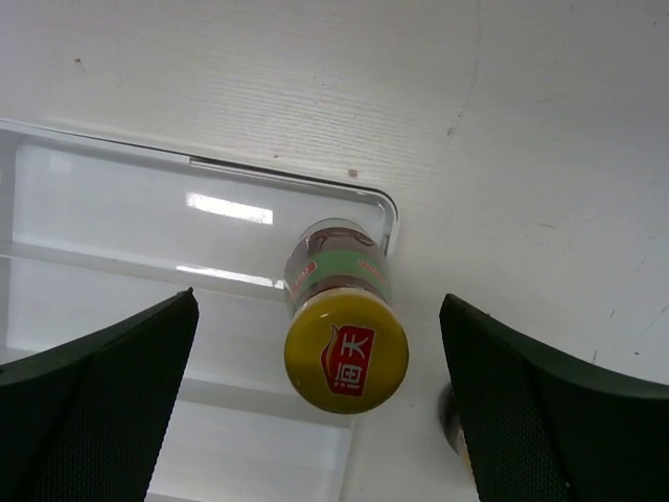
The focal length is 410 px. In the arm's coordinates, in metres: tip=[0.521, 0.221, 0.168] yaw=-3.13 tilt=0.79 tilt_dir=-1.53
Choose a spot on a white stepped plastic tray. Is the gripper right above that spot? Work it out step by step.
White stepped plastic tray: at (105, 209)
Going straight down, the gripper lands at: (317, 302)
Gap right in the picture: about -0.162 m
Gap up in the picture: about 0.036 m
Picture right, in the arm's axes = (cos(yaw), sin(yaw)) = (cos(-3.13), sin(-3.13)) = (-1.000, -0.012)
Picture up, in the arm's axes = (-sin(yaw), cos(yaw)) = (0.012, -1.000)
Move = gap right * picture right + gap up * picture up = -0.162 * (-1.000, -0.012) + 0.036 * (0.012, -1.000) = (0.162, -0.034) m
Goal = tip + move = (0.521, 0.221) + (0.162, -0.034) = (0.683, 0.187) m
Distance to move = sqrt(0.162^2 + (-0.034)^2) = 0.166 m
Lined up (within 0.02 m)? 0.166 >= 0.02, so no
